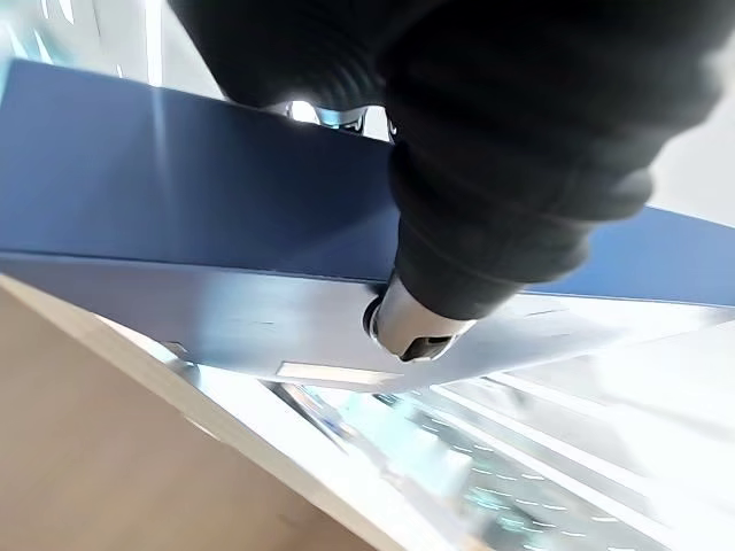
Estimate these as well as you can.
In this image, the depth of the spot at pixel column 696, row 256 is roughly 155 mm.
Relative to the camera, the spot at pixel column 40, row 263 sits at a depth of 99 mm.
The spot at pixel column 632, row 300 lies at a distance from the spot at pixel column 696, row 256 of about 44 mm.
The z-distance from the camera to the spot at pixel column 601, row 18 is 40 mm.
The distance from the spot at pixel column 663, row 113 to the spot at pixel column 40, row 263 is 141 mm.
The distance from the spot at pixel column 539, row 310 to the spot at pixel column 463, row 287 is 79 mm.
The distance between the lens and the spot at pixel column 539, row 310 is 141 mm.
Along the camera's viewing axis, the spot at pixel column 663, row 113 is 47 mm out.
